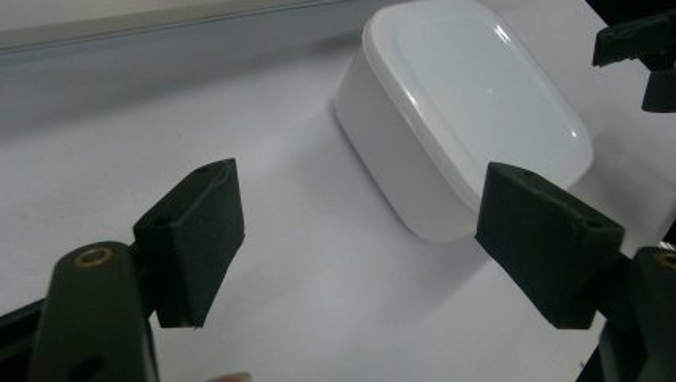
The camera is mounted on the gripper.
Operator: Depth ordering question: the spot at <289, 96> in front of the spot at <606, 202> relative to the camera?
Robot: Yes
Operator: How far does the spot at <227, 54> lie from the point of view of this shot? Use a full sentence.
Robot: The spot at <227, 54> has a depth from the camera of 20.6cm.
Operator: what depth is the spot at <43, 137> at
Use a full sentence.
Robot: The distance from the camera to the spot at <43, 137> comes out to 15.1cm.
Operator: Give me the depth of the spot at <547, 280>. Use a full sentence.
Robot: Measured from the camera, the spot at <547, 280> is 8.0cm away.
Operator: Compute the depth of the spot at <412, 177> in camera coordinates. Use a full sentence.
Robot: In this image, the depth of the spot at <412, 177> is roughly 17.5cm.
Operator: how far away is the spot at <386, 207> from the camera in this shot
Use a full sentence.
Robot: The range from the camera to the spot at <386, 207> is 20.4cm.
